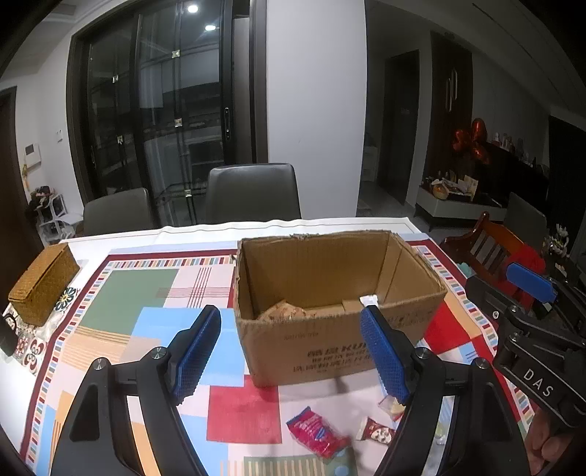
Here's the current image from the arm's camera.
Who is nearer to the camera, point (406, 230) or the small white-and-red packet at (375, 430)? The small white-and-red packet at (375, 430)
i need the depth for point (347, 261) Approximately 0.344 m
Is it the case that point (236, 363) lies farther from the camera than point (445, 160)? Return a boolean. False
